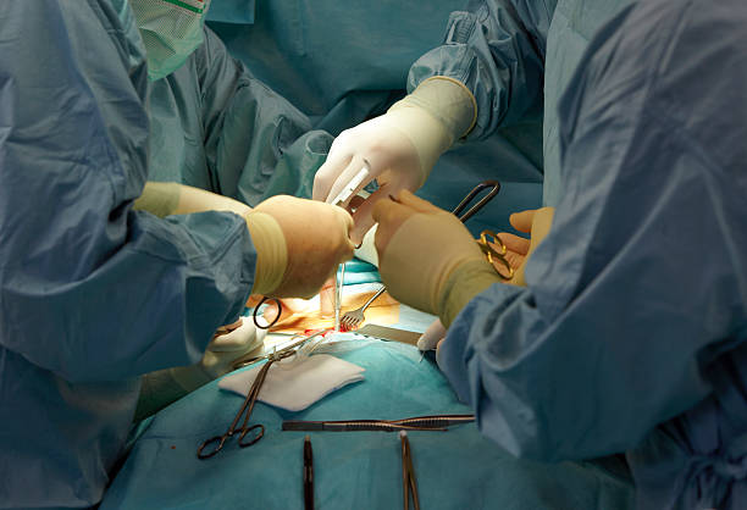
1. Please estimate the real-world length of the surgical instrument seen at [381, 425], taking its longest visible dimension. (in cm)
17.1 cm.
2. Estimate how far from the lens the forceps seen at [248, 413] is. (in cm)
65.5 cm.
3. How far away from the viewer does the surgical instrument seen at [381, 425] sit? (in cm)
63.3 cm.
